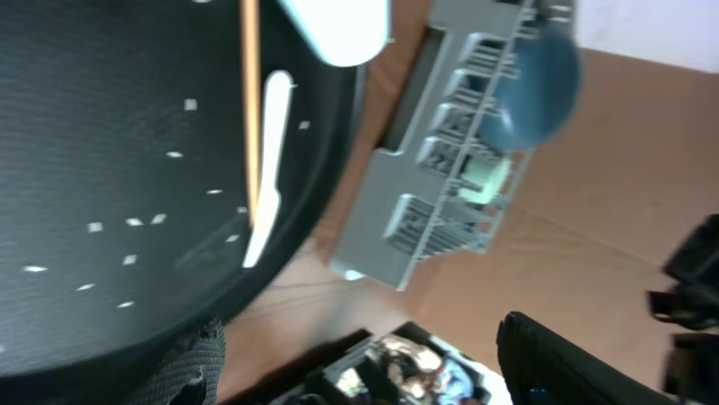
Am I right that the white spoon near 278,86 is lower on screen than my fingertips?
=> No
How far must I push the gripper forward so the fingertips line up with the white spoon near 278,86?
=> 21.2 centimeters
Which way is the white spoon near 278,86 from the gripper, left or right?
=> Left
